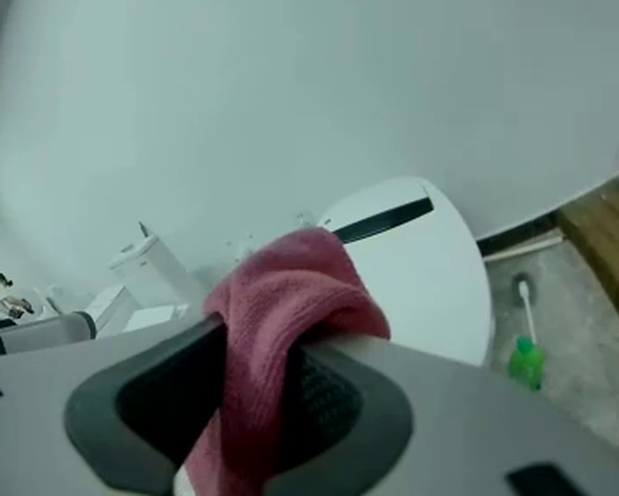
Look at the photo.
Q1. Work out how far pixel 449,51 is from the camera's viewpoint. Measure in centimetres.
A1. about 61.6 centimetres

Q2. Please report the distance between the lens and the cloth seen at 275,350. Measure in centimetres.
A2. about 8.6 centimetres

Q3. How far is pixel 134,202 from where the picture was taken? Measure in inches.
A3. about 47.1 inches

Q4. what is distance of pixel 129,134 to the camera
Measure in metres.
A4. about 0.958 metres

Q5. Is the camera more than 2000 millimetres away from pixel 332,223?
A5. no

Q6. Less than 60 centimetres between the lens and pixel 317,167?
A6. no

